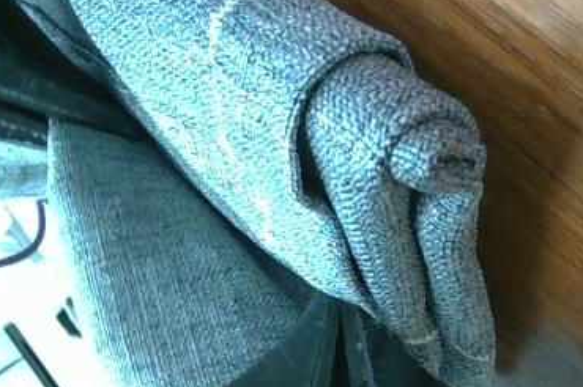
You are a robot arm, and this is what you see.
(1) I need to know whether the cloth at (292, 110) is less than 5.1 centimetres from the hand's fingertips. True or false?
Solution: False
